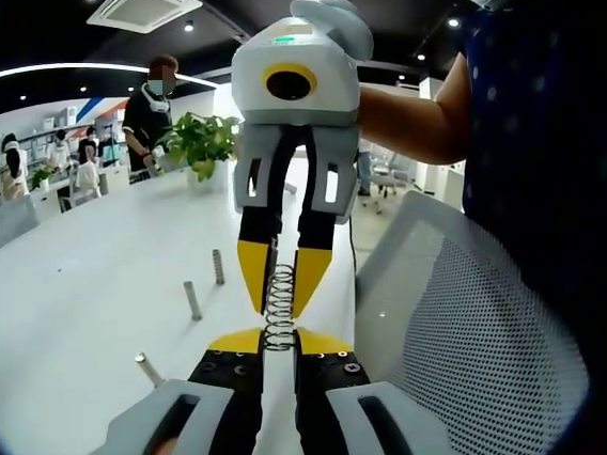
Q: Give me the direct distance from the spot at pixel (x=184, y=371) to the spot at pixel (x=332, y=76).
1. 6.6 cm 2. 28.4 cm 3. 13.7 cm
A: 2. 28.4 cm
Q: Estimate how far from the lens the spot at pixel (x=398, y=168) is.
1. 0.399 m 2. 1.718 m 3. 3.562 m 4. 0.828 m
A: 3. 3.562 m
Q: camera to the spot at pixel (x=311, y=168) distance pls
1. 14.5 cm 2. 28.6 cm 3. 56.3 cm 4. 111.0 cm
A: 1. 14.5 cm
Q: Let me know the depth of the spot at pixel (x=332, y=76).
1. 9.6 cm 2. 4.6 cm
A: 1. 9.6 cm
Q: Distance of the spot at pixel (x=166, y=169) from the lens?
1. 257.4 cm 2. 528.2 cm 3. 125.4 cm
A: 3. 125.4 cm
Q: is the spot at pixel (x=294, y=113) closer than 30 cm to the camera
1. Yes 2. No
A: 1. Yes
